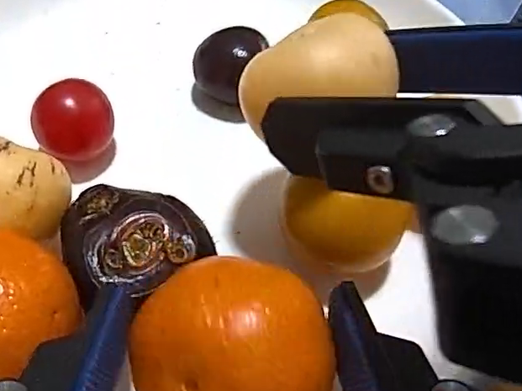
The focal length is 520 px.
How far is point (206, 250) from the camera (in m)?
0.143
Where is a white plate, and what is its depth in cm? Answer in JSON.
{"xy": [118, 15], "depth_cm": 24.7}
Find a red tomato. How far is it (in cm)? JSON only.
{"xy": [72, 113], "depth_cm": 17.2}
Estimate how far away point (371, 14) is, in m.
0.192
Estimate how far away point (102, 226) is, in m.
0.141
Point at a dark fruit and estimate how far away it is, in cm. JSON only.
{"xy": [222, 56], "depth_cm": 19.1}
